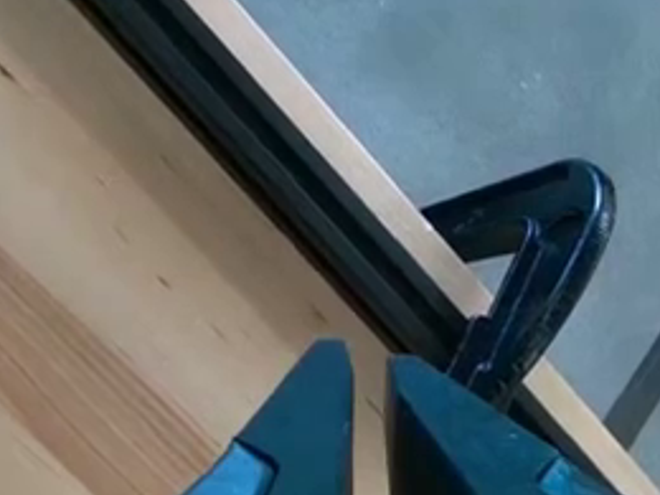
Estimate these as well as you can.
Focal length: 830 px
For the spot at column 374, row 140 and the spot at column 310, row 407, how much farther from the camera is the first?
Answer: About 1.205 m.
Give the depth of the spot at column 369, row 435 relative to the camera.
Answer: Estimated at 0.103 m.
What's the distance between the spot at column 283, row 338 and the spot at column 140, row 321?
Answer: My estimate is 0.046 m.
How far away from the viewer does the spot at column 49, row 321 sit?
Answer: The spot at column 49, row 321 sits about 0.235 m away.
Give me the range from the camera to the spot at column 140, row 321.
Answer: 0.246 m from the camera.
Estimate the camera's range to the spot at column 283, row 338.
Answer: Around 0.264 m.
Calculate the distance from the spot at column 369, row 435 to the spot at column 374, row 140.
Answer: My estimate is 1.203 m.
